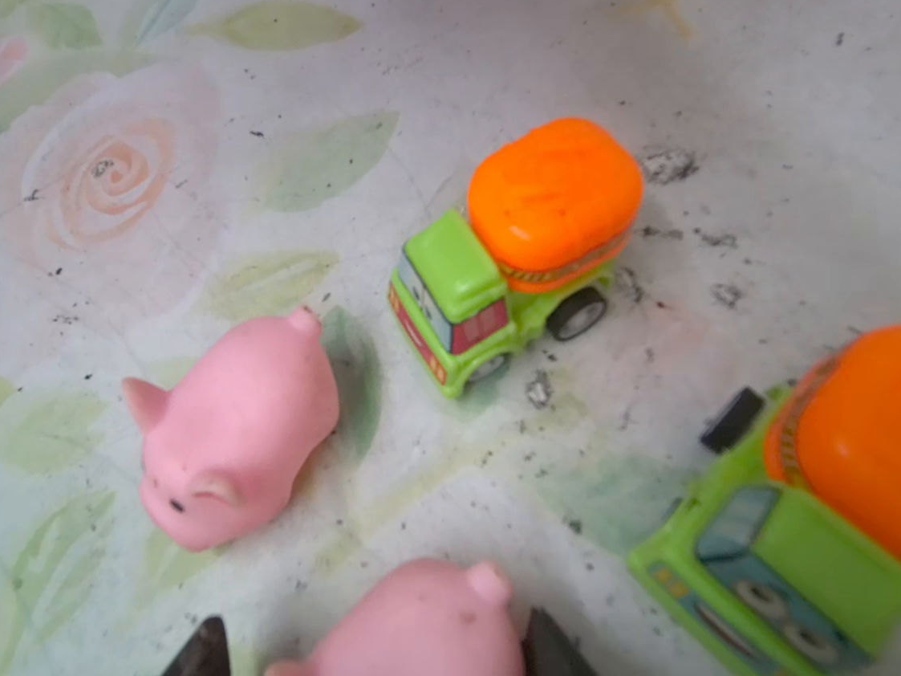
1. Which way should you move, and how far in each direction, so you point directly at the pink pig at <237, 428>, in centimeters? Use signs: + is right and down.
[-2.4, -2.8]
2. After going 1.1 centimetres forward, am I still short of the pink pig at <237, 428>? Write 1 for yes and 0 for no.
1
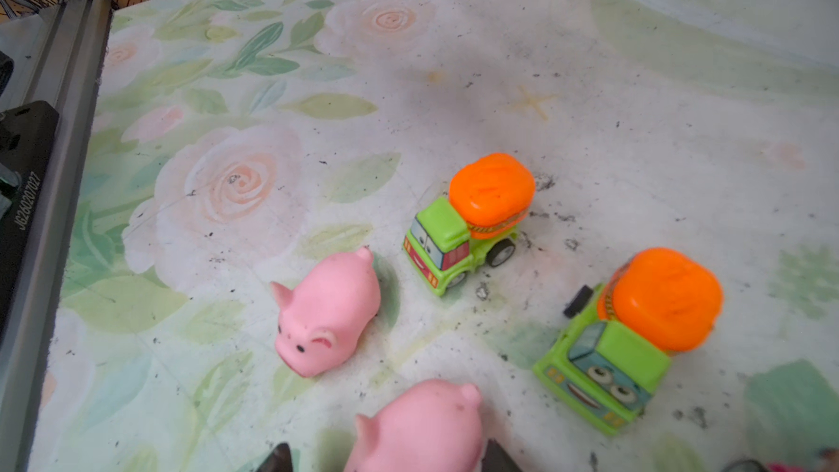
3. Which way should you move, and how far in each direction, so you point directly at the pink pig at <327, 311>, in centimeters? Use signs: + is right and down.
[-1.9, -2.8]
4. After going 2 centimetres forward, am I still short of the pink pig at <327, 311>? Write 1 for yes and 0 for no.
1
